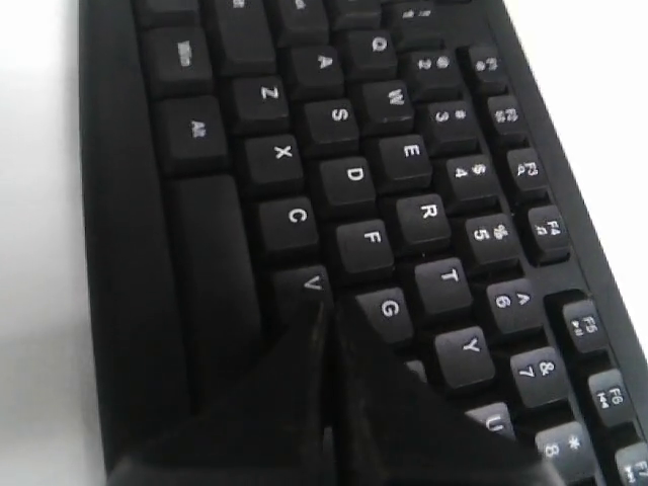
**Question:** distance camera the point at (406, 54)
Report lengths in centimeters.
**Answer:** 16.0 cm

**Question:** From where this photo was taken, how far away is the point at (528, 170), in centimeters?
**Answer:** 15.5 cm

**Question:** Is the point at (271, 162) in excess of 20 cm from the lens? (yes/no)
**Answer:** no

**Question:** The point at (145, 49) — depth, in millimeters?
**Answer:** 142 mm

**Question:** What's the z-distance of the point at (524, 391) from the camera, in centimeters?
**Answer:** 13.2 cm

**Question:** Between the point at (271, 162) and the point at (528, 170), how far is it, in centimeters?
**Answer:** 7.9 cm

